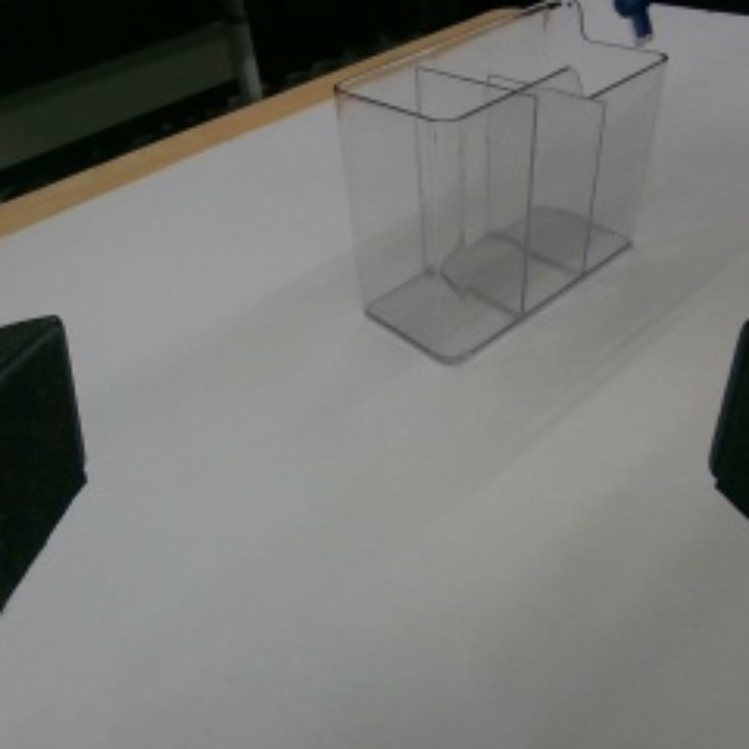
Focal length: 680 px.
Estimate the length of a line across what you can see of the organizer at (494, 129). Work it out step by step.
Real size ≈ 13.4 cm
Opposite edges: (355, 239), (654, 121)
Size in the image = √((654 − 355)² + (239 − 121)²) = 321 px
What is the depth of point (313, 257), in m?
0.358
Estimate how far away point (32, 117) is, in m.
1.633
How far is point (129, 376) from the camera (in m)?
0.304
